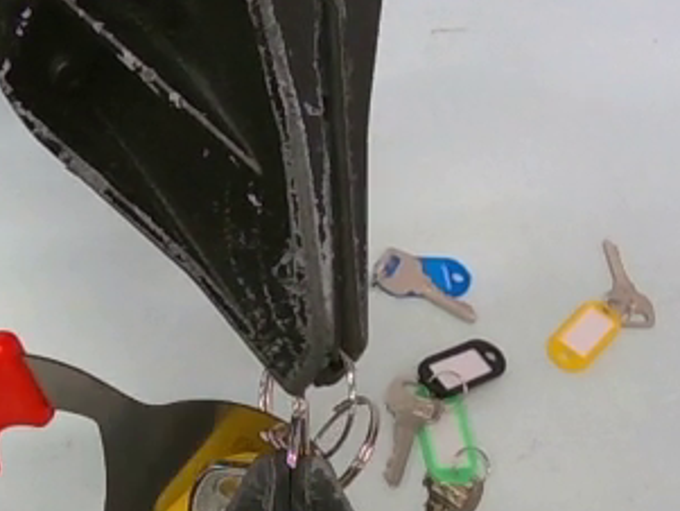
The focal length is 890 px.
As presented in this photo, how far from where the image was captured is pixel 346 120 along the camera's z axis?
0.145m

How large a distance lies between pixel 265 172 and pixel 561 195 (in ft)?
1.185

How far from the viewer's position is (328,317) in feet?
0.464

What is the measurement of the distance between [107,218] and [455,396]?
0.174 meters

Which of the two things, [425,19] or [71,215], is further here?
[425,19]

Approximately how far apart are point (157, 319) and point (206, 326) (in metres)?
0.021

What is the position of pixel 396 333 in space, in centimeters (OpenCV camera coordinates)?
(2.5, 3.6, 40.0)

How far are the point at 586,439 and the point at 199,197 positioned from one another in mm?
290

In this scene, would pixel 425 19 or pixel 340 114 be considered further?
pixel 425 19

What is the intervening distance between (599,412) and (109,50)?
0.313 meters

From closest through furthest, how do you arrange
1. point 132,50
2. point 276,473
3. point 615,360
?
point 276,473, point 132,50, point 615,360

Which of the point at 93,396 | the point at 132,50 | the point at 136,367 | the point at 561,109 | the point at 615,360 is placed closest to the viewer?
the point at 132,50

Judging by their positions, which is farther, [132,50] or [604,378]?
[604,378]

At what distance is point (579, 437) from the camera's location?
391 millimetres

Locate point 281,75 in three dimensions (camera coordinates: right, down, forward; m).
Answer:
(-0.009, -0.026, 0.135)

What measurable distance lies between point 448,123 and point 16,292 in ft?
0.805

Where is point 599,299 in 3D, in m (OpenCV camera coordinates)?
(0.128, 0.023, 0.443)

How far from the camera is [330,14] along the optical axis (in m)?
0.144

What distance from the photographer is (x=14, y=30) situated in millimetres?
153

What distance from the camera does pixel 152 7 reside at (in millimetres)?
149

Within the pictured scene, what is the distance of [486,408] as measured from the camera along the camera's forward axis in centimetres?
38.9

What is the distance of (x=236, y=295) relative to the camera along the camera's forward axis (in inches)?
5.83

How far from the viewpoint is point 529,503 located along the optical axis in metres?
0.365
